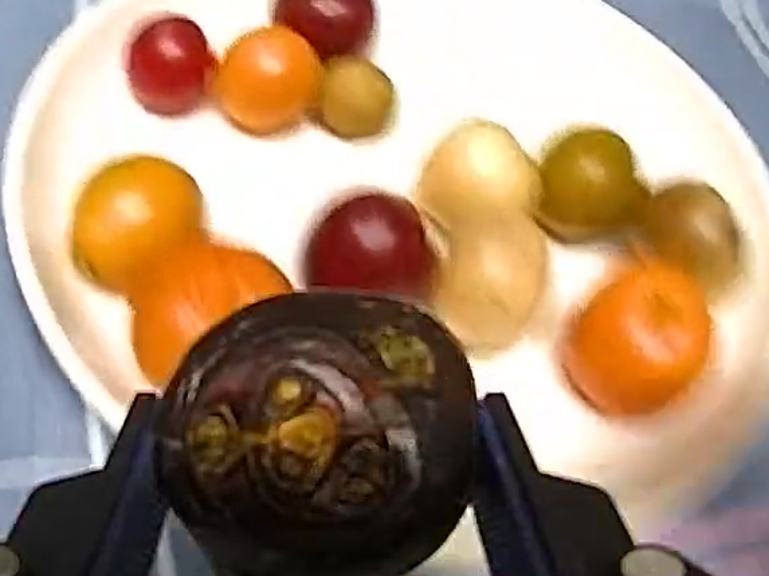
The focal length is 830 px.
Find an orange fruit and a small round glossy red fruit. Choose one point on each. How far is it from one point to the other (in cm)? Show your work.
Orange fruit: pixel (634, 351), depth ≈ 20.8 cm
Small round glossy red fruit: pixel (171, 59), depth ≈ 27.0 cm
Gap across the image ≈ 16.0 cm
Depth gap = 27.0 - 20.8 = 6.2 cm
Total distance = sqrt(gap across the image^2 + depth gap^2) = sqrt(16.0^2 + 6.2^2) = 17.2 cm
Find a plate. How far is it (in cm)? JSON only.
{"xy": [536, 53], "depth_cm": 32.1}
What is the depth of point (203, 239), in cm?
21.5
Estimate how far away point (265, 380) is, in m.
0.10
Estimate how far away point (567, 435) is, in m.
0.23
